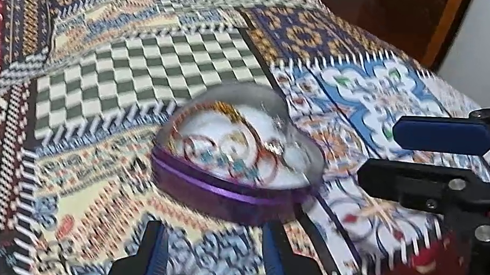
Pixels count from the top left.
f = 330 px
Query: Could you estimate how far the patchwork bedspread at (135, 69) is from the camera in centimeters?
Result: 27.3
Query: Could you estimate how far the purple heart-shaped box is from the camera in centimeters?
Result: 17.2
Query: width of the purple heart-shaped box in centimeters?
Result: 9.4
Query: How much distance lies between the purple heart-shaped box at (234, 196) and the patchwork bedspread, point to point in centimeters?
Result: 15.8
